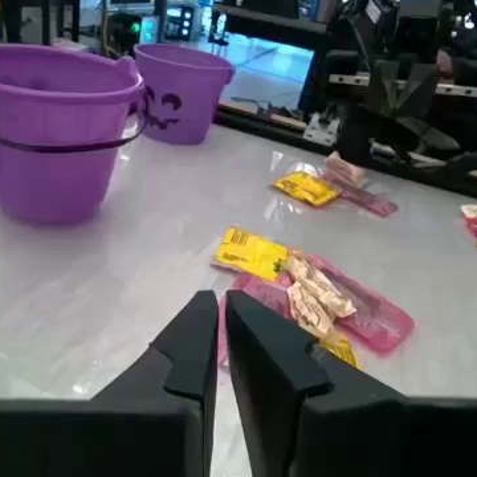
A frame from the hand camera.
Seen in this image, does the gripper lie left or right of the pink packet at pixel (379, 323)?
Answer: left
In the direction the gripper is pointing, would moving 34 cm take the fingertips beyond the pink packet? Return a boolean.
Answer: True
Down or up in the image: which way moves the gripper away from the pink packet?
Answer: up
